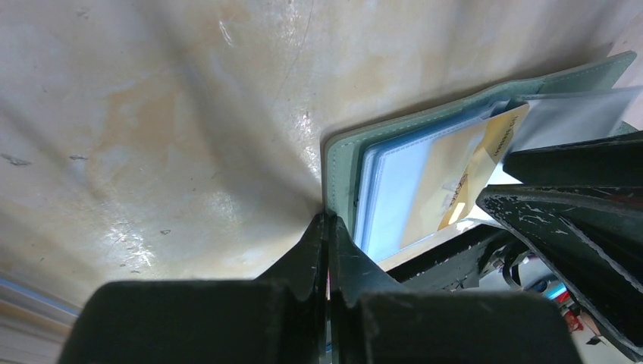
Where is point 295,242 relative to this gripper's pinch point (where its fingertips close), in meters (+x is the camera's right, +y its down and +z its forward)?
(-0.015, 0.009, 0.005)

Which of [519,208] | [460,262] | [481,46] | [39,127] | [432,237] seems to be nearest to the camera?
[39,127]

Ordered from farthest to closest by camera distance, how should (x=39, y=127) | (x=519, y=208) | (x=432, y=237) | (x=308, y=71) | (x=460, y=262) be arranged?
(x=460, y=262) → (x=432, y=237) → (x=519, y=208) → (x=308, y=71) → (x=39, y=127)

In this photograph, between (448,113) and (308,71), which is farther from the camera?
(448,113)

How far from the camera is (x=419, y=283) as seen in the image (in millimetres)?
295

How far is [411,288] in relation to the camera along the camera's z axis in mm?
293

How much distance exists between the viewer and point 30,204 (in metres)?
0.08

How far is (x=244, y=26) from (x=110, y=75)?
31mm

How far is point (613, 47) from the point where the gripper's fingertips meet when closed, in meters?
0.17

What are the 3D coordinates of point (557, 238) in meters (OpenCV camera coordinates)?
(0.096, 0.024, 0.135)

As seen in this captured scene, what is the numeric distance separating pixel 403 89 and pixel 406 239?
96 millimetres

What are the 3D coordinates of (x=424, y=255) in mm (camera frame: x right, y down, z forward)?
(82, 62, 275)

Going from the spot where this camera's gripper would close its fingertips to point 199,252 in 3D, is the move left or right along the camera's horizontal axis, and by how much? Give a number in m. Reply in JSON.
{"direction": "left", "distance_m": 0.050}

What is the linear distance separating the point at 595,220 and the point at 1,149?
17.7 cm

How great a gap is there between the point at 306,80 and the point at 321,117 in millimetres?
15

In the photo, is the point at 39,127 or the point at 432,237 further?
the point at 432,237

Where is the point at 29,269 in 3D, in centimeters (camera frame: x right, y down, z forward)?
(-8.9, 2.6, 9.7)

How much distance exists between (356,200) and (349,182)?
0.43 inches

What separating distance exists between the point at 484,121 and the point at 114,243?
0.14 m

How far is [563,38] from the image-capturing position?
0.445ft

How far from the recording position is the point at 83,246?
0.10 meters

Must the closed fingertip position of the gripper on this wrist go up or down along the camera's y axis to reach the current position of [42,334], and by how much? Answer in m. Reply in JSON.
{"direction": "down", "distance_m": 0.036}

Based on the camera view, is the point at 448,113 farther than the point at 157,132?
Yes

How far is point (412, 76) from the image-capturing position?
112 mm

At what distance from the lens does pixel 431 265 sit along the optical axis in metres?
0.28

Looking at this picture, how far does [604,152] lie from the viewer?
0.14 meters

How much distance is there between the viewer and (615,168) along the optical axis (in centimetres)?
13.7
